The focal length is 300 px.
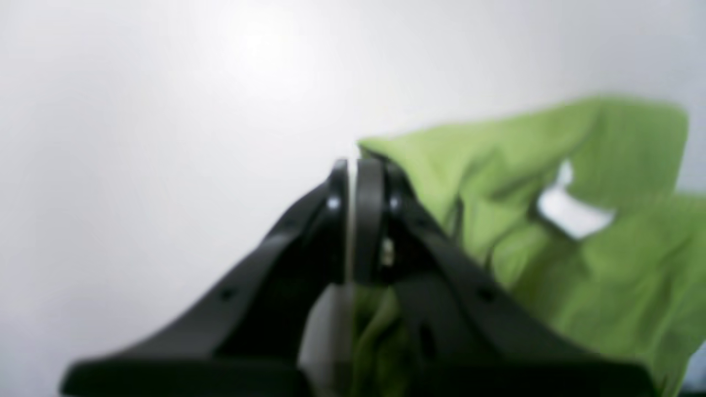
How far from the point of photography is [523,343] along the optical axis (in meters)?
0.050

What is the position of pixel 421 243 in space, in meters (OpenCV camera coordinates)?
(0.016, 0.011, 0.080)

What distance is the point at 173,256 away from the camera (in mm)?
126

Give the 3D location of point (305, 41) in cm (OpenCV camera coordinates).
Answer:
(-2.0, -6.2, 11.5)

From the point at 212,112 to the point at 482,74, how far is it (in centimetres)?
11.0

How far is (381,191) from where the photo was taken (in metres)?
0.097

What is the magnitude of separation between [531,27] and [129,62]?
0.159 m

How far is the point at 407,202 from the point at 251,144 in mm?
67

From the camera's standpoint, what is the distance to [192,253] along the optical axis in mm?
127

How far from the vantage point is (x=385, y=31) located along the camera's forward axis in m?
0.117

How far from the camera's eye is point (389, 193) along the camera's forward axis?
0.099 m

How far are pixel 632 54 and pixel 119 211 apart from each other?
227 millimetres

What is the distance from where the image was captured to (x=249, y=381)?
0.036 m

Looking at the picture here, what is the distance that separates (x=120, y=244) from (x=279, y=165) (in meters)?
0.073

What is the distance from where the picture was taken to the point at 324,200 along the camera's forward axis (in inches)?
3.77

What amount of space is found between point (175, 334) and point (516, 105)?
0.139 metres

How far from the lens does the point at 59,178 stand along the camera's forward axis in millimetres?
116

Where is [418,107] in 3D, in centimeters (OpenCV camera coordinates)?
(2.4, -3.9, 12.4)
